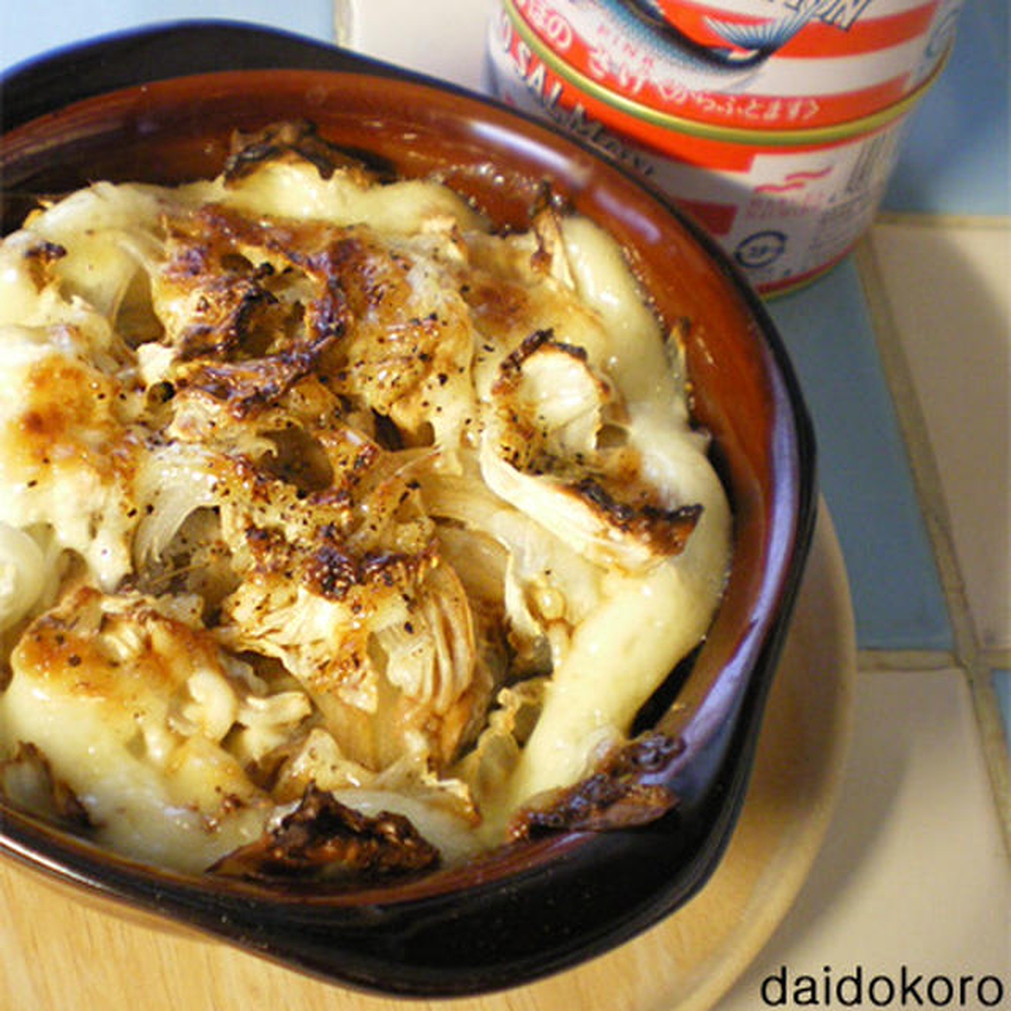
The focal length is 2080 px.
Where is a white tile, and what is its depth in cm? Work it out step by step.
Pixel: (902, 856)
Opposite edges: (858, 1005), (953, 673)
Apparent size = sqrt((953 - 858)**2 + (1005 - 673)**2) = 345 px
Actual size ~ 6.1 cm
Distance from the camera = focal length * actual size / apparent size = 2080 * 6.1 / 345 = 36.8 cm
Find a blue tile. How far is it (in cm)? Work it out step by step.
Pixel: (864, 465)
Opposite edges: (817, 281), (912, 648)
Apparent size = sqrt((912 - 817)**2 + (648 - 281)**2) = 379 px
Actual size ~ 7.4 cm
Distance from the camera = focal length * actual size / apparent size = 2080 * 7.4 / 379 = 40.6 cm
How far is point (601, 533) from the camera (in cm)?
31.0
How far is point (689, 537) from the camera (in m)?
0.317
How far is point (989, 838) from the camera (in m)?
0.371
